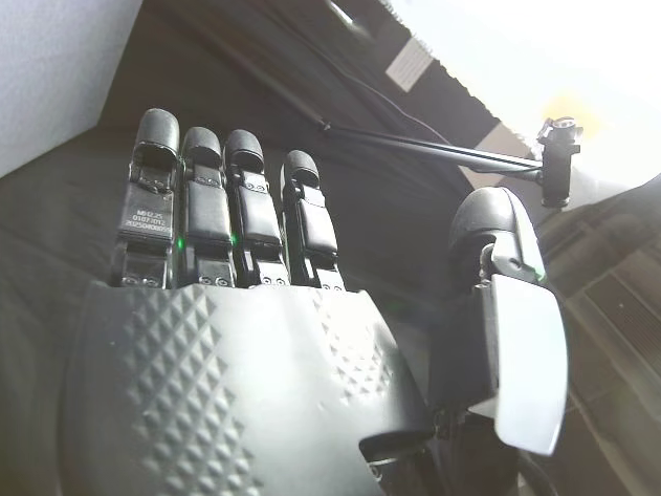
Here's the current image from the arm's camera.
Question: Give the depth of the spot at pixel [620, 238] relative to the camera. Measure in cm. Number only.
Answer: 130.8

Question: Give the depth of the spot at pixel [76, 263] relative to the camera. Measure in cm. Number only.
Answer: 43.0

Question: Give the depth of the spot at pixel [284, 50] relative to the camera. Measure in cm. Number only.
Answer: 73.4

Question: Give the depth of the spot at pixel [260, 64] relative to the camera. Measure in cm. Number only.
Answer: 69.5

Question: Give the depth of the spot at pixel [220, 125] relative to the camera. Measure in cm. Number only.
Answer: 62.0

